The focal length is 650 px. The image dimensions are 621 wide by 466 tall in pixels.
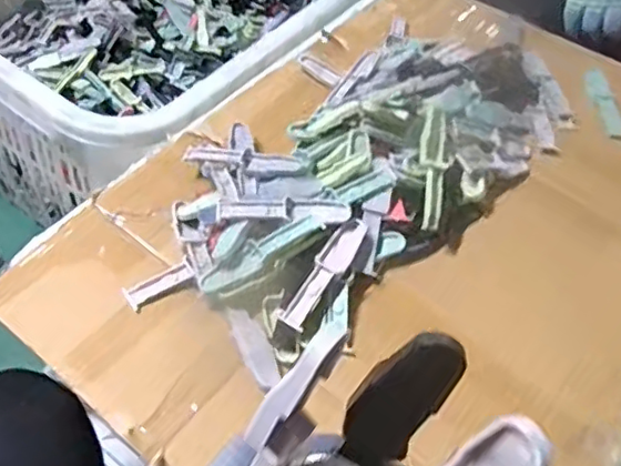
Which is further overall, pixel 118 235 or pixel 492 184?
pixel 492 184

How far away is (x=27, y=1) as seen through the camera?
1.05 m

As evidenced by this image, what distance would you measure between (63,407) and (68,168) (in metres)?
0.45

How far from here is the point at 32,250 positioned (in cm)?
51.3

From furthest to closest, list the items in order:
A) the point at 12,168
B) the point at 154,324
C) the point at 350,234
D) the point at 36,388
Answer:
the point at 12,168 > the point at 350,234 > the point at 154,324 > the point at 36,388

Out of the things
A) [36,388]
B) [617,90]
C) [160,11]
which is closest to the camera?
[36,388]

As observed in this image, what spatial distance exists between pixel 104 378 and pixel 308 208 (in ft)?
0.66

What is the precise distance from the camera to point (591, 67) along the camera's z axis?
2.531 feet

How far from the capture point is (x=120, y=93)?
0.98 metres

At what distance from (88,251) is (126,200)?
62mm

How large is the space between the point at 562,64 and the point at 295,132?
0.37 metres

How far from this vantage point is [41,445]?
40.7 centimetres

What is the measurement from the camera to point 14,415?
1.355ft

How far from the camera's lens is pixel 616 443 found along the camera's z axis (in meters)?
0.49

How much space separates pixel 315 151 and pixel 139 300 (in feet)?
0.66

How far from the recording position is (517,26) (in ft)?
2.66

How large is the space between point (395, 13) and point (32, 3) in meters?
0.66

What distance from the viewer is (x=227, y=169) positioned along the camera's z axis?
551mm

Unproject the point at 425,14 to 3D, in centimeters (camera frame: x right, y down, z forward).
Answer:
(14.0, -27.1, 81.1)

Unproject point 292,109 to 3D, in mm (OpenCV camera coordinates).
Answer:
(-20, -127, 658)

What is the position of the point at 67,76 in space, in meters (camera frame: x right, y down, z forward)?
(-0.387, -0.249, 0.978)

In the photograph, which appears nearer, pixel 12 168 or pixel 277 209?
pixel 277 209

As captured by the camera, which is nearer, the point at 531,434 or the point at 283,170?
the point at 531,434
